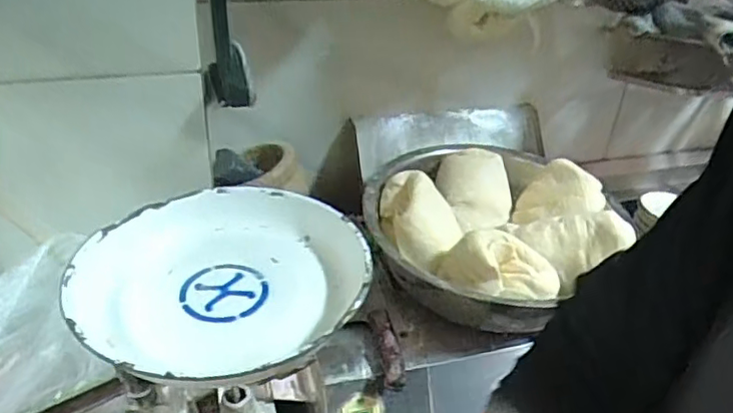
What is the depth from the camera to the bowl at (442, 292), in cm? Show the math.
Opposite edges: (367, 180), (553, 314)
Physical size parallel to the image plane ≈ 33.0 cm
Apparent size = sqrt((553 - 367)^2 + (314 - 180)^2) = 229 px
Focal length ≈ 600 px
Distance from the camera = focal length * physical size / apparent size = 600 * 33.0 / 229 = 86.5 cm
